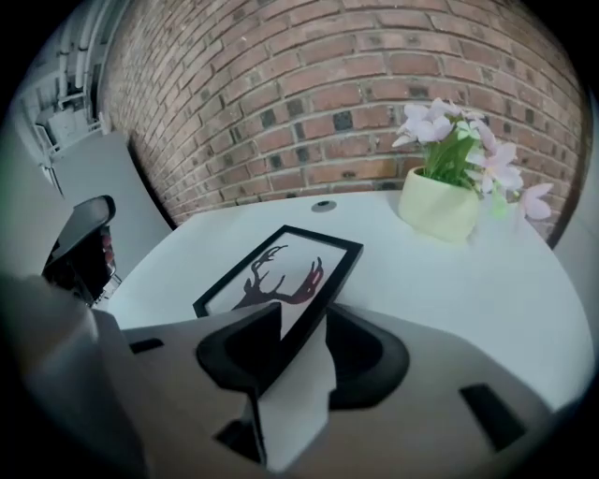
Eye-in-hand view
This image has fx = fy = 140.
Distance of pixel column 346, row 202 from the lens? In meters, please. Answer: It's roughly 0.306 meters from the lens.
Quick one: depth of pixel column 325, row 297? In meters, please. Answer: Pixel column 325, row 297 sits about 0.143 meters away.
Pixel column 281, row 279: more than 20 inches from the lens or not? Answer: No.
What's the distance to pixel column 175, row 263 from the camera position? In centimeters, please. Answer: Pixel column 175, row 263 sits about 30.0 centimeters away.
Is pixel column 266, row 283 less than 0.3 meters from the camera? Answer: Yes.
